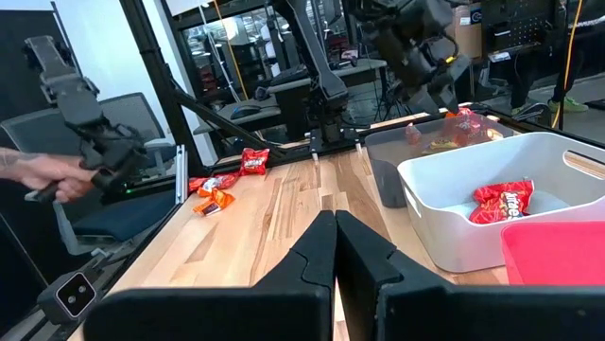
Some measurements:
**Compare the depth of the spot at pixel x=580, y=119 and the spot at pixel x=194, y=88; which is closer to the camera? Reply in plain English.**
Depth-wise, of the spot at pixel x=580, y=119 and the spot at pixel x=194, y=88, the nearer is the spot at pixel x=580, y=119.

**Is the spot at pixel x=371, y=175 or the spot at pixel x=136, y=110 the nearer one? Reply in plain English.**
Of the two, the spot at pixel x=371, y=175 and the spot at pixel x=136, y=110, the one nearest the camera is the spot at pixel x=371, y=175.

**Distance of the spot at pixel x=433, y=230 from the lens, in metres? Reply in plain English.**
Measured from the camera, the spot at pixel x=433, y=230 is 0.31 m away.

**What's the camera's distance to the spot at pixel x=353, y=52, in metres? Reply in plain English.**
The image puts the spot at pixel x=353, y=52 at a depth of 1.56 m.

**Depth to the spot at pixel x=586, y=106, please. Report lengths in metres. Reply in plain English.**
From the viewpoint of this photo, the spot at pixel x=586, y=106 is 2.93 m away.

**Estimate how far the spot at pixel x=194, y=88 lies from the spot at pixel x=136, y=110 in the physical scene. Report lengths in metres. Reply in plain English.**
The 3D distance between the spot at pixel x=136, y=110 and the spot at pixel x=194, y=88 comes to 0.76 m.

